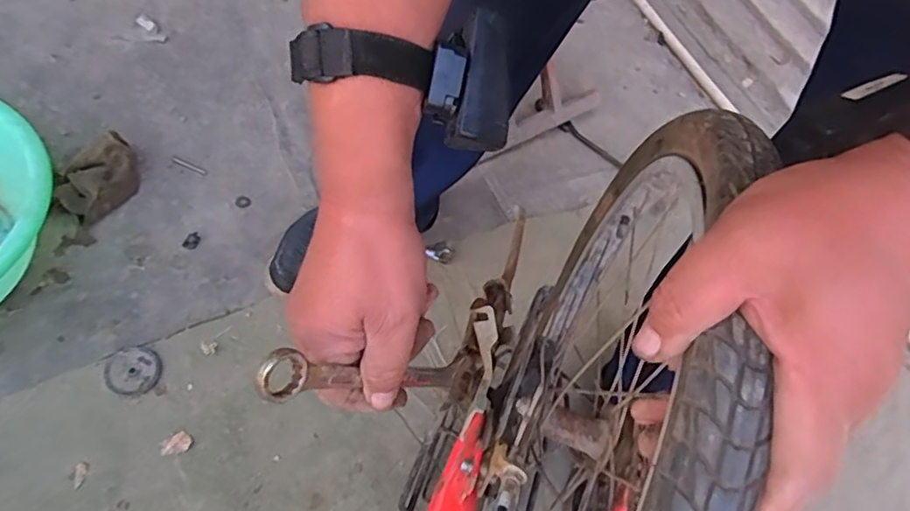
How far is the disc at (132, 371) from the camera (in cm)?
69.9
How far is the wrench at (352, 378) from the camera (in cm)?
35.2
